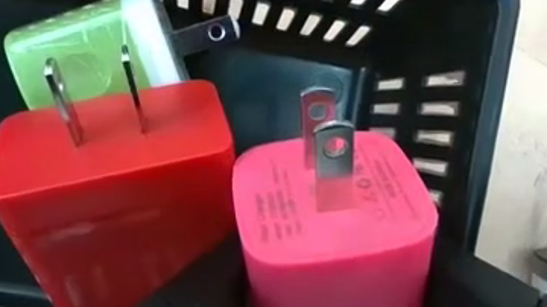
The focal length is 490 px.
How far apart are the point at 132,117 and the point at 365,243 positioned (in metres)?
0.06

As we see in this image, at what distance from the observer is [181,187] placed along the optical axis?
0.09m

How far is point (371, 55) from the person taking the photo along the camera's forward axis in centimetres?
14.6

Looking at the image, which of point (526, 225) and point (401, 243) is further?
point (526, 225)

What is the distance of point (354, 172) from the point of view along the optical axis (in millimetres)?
86

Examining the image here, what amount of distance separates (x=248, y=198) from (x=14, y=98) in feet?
0.29

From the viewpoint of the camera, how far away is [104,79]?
0.359 feet

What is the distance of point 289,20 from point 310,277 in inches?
3.14

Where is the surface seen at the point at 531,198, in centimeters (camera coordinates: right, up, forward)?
(8.7, -1.5, 16.2)

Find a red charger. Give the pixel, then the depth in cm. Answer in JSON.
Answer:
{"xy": [101, 205], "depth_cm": 9.4}

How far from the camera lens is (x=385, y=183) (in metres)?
0.08

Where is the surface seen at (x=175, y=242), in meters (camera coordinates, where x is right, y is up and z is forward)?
(-0.020, -0.018, 0.102)

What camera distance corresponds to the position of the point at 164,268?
106 mm

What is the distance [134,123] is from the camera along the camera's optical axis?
0.10 metres

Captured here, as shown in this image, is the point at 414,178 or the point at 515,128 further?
the point at 515,128

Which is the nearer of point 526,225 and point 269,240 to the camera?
point 269,240

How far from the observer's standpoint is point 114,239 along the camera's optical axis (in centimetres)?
9.9

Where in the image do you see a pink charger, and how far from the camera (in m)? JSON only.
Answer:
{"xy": [328, 259], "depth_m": 0.074}

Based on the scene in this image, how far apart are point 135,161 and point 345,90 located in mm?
79
